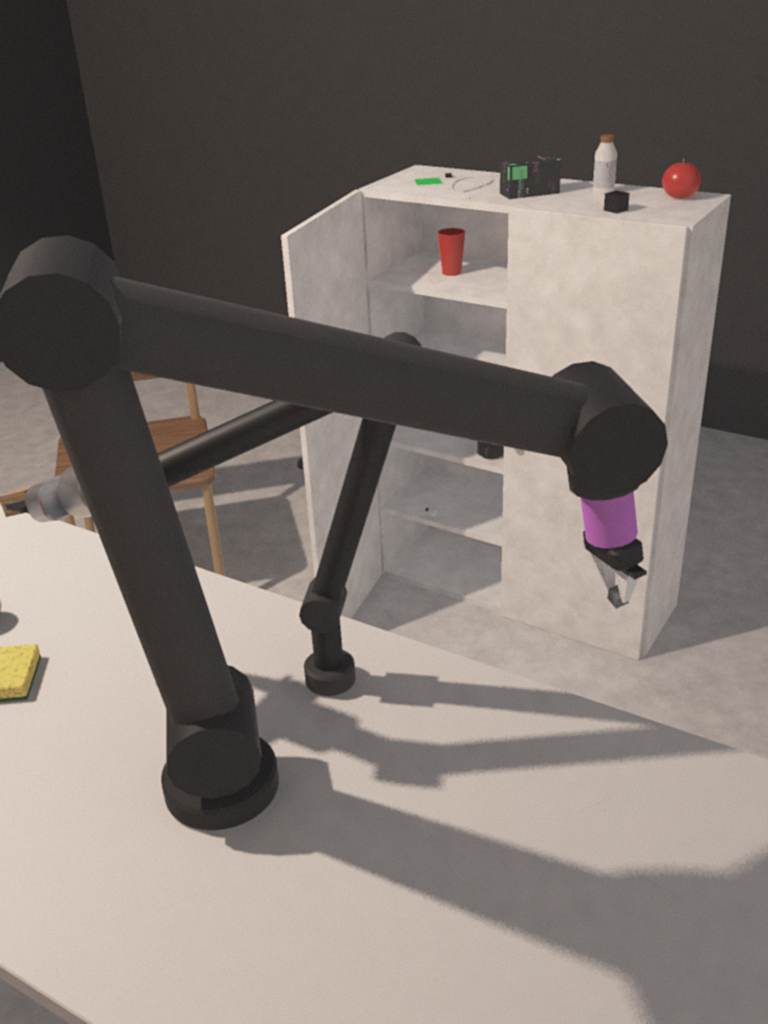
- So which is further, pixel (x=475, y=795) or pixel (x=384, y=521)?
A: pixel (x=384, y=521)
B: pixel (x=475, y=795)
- A
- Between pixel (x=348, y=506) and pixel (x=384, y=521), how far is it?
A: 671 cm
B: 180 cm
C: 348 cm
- B
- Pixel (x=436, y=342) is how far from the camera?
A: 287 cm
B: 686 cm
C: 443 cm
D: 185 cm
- A
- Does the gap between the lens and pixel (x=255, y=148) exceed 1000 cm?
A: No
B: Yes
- A
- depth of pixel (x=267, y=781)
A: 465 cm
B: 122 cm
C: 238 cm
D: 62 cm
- B
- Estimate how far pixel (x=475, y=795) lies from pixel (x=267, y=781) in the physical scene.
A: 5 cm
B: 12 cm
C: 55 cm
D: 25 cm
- D
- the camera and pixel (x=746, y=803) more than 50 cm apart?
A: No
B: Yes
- B
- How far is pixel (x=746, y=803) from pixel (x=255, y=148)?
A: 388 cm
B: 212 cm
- A
